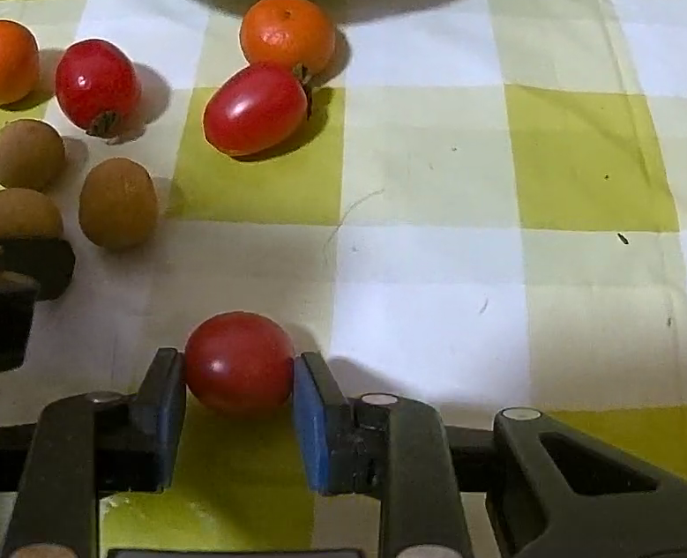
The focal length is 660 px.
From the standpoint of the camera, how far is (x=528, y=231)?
0.20 metres

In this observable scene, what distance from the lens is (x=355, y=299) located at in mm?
192

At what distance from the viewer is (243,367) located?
5.54 inches

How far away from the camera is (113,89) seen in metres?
0.20

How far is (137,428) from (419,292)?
108mm

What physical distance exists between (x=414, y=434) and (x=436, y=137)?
14.2 centimetres

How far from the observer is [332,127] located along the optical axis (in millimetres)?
219

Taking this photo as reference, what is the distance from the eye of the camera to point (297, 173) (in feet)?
0.69

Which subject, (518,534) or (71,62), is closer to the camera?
(518,534)

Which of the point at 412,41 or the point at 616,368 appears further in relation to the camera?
the point at 412,41

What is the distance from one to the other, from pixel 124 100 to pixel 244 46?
4.7 centimetres

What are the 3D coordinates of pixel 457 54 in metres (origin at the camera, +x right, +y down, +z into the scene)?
(0.044, -0.081, 0.231)

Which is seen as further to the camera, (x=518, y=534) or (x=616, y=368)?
(x=616, y=368)

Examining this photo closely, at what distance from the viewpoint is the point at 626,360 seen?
180 mm

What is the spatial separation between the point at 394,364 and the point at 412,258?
0.03 metres

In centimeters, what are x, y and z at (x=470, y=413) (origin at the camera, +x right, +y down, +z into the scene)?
(3.5, 3.7, 17.6)

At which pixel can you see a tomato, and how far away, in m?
(237, 375), 0.140 m

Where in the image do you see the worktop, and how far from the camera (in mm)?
(581, 167), 209 mm

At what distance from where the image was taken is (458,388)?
17.9 cm
